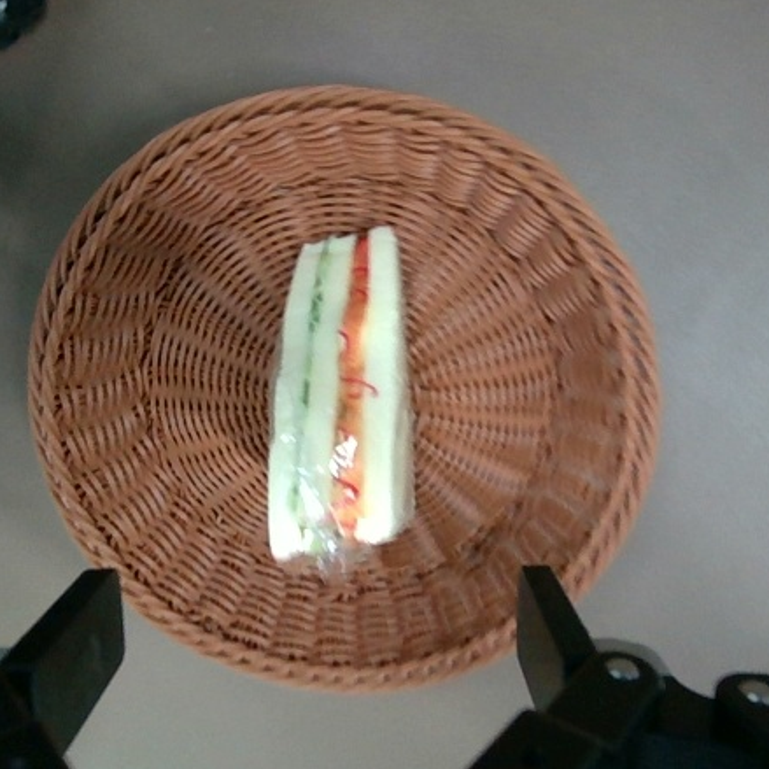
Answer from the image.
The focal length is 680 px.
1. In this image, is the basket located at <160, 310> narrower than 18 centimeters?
No
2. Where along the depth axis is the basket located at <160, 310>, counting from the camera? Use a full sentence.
The distance between the lens and the basket located at <160, 310> is 352 millimeters.
